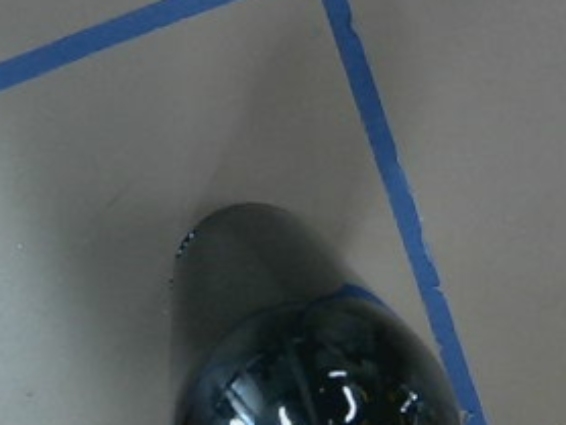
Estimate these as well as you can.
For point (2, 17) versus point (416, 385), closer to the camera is point (416, 385).
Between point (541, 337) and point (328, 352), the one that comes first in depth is point (328, 352).
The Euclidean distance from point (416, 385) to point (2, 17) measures 219 millimetres.
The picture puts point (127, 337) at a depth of 357 millimetres.
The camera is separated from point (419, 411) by 201 millimetres.
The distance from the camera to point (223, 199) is 352 millimetres.
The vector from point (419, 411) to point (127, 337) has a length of 184 millimetres.
